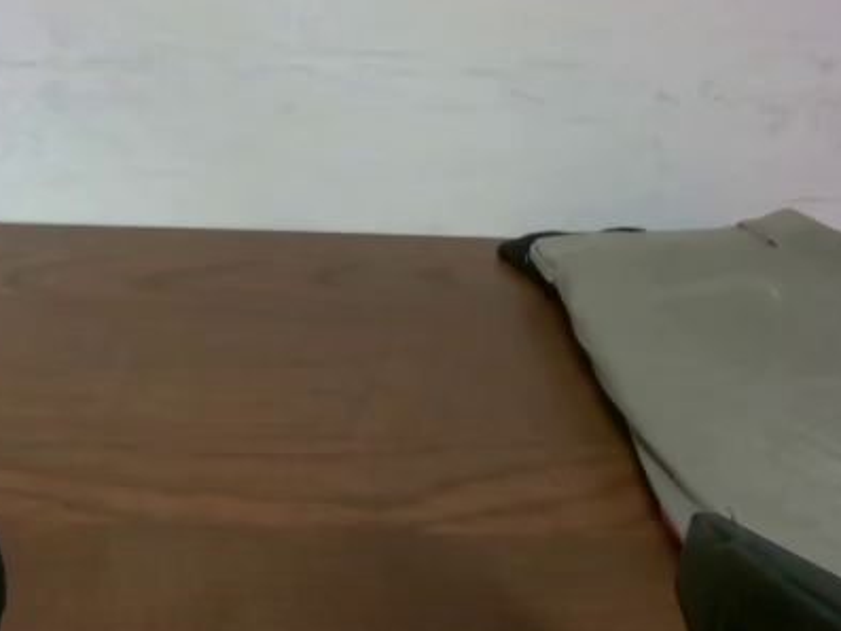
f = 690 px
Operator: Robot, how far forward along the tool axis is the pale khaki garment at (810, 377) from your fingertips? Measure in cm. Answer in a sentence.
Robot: Projected onto the approach axis, the distance from the fingertips to the pale khaki garment at (810, 377) comes to 28.8 cm.
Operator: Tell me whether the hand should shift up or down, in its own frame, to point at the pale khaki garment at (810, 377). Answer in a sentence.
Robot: To aim directly at the pale khaki garment at (810, 377), the end effector must shift, in its own frame, down.
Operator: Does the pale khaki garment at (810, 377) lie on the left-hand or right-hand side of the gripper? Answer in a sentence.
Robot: The pale khaki garment at (810, 377) lies to the gripper's right.
